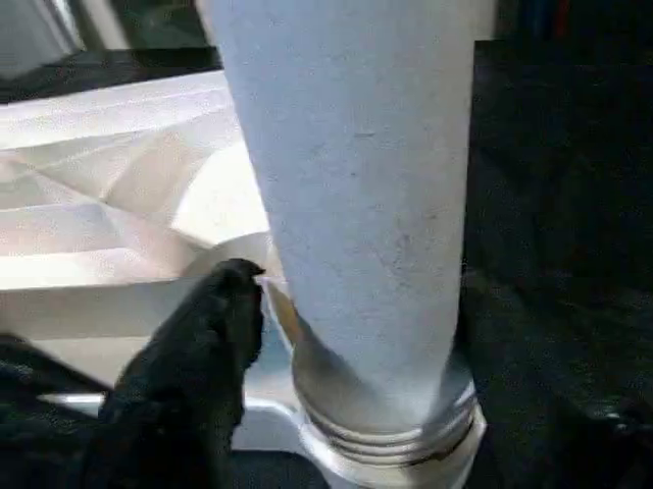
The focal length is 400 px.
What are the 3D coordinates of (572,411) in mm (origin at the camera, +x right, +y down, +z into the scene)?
(31, 21, 51)

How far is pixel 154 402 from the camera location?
2.09 inches

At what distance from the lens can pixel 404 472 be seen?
87mm

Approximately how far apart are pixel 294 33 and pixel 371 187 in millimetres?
22

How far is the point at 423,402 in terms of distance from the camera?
7.9cm

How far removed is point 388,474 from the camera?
0.285ft

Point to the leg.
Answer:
(352, 205)

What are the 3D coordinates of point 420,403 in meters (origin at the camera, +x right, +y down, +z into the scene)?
(0.019, 0.031, 0.079)

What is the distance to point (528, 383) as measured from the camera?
0.188 ft

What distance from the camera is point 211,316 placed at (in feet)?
0.220

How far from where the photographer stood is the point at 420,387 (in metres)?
0.077

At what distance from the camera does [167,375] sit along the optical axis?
57mm

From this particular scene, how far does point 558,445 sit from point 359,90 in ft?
0.172

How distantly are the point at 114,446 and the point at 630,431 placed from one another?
62 millimetres

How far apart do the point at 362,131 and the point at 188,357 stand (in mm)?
41
